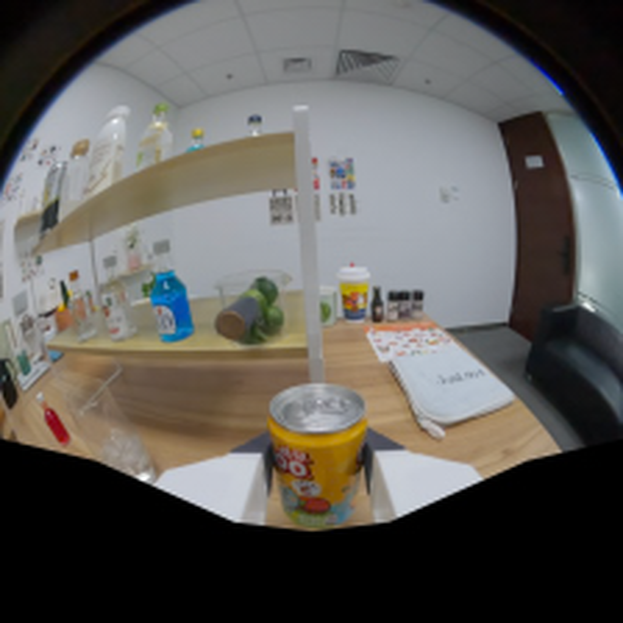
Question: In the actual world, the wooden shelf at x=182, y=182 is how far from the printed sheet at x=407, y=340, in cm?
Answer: Approximately 53.0 centimeters

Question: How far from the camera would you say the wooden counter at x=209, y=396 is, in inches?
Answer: Approximately 14.8 inches

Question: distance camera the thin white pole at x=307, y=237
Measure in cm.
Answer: Approximately 16.2 centimeters

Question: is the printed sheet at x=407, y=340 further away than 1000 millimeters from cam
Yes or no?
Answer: No

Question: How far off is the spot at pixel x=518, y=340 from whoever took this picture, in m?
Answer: Approximately 1.859 meters

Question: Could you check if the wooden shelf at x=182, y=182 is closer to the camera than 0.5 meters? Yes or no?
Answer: Yes

